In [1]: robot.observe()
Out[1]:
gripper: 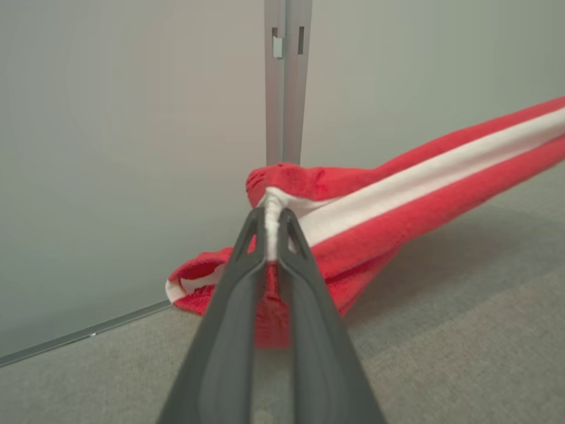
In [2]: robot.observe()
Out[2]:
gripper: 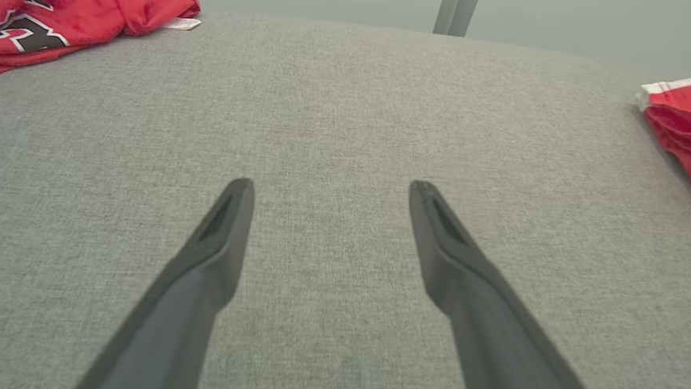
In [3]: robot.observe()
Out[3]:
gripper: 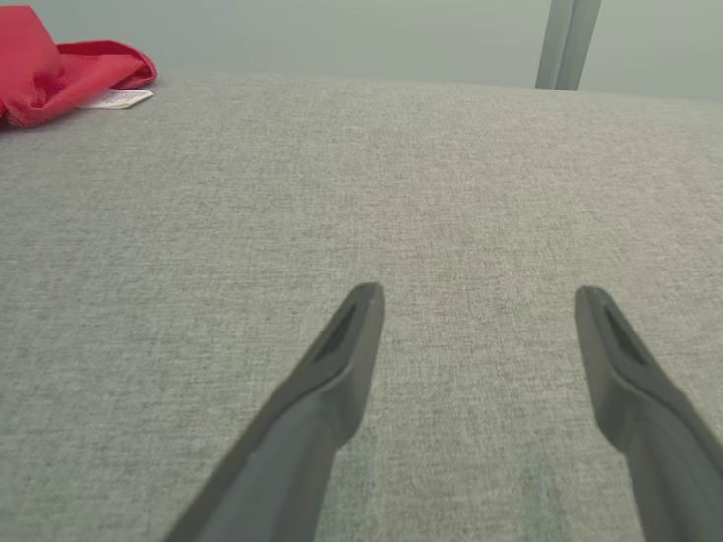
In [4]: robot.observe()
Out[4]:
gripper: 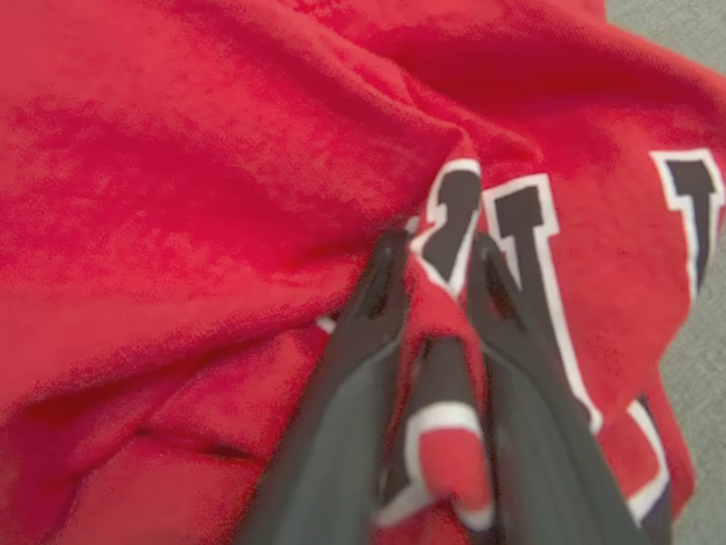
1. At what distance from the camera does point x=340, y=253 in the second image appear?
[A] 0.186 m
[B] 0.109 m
A
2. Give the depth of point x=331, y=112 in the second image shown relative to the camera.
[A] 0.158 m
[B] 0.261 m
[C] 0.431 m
B
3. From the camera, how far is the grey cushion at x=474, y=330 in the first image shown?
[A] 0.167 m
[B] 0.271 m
A
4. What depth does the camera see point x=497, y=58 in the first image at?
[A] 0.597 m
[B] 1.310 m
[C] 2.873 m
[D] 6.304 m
A
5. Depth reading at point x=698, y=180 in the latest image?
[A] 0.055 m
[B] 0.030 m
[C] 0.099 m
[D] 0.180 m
C
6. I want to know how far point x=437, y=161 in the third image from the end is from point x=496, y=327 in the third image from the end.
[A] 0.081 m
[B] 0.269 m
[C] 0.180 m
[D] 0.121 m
C
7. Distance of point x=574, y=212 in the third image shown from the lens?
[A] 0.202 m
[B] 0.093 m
A
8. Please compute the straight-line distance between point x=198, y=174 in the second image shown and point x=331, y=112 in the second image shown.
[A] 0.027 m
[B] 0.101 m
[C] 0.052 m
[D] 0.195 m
B
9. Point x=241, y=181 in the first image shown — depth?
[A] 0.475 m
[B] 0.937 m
A
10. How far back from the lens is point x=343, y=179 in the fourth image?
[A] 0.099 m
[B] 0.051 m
A
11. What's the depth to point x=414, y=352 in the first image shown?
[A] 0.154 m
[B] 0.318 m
A
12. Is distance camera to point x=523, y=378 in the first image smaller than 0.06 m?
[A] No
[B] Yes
A
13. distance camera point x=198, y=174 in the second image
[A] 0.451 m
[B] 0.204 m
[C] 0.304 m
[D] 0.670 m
B
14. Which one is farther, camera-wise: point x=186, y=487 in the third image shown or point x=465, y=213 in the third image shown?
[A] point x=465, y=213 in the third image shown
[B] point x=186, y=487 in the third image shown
A
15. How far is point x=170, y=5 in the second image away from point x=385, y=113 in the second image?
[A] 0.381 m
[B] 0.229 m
B
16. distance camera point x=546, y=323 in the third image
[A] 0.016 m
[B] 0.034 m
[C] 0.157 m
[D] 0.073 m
C
